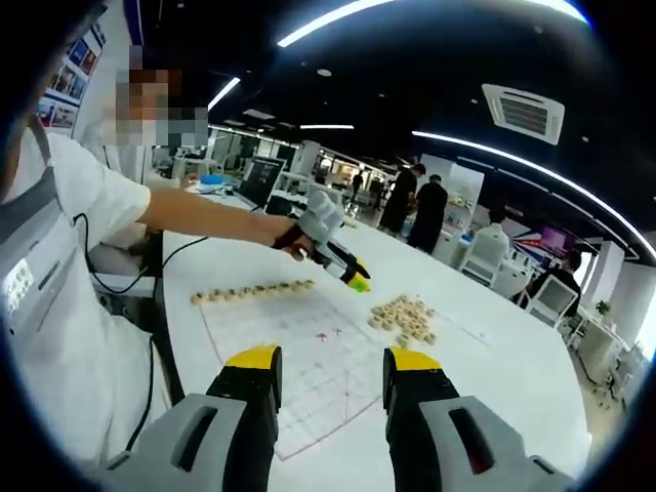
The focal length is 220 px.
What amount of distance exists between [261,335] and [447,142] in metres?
5.195

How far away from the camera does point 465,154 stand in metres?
4.133

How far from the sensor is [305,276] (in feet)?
1.730

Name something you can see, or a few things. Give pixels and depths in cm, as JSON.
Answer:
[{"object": "chessboard", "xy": [297, 354], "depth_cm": 28.8}]

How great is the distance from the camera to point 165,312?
25.9 cm

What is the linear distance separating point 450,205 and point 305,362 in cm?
429.2

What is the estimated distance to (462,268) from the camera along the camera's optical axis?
237.0cm

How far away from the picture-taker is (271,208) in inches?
37.55

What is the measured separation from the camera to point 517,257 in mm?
3633

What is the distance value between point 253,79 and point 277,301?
434.2 centimetres

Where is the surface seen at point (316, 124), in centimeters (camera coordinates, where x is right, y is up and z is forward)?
(-40.3, 315.9, 488.1)

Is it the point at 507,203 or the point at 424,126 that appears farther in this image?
the point at 507,203

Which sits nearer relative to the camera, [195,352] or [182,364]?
[182,364]

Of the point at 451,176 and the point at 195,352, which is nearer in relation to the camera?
the point at 195,352

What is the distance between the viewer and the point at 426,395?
0.203 ft

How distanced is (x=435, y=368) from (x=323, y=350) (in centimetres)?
25.9

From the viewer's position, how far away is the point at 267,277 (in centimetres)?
46.6

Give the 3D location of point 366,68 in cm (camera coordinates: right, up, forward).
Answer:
(46.4, 243.3, 214.5)
